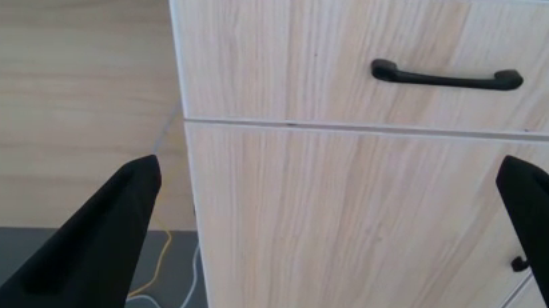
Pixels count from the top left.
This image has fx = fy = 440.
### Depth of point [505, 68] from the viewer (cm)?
roughly 37.4 cm

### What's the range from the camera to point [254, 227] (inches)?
roughly 20.4 in

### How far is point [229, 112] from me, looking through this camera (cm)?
roughly 40.8 cm

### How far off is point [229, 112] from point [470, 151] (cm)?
roughly 23.4 cm

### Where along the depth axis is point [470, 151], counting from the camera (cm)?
roughly 43.6 cm

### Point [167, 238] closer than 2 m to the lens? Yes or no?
yes

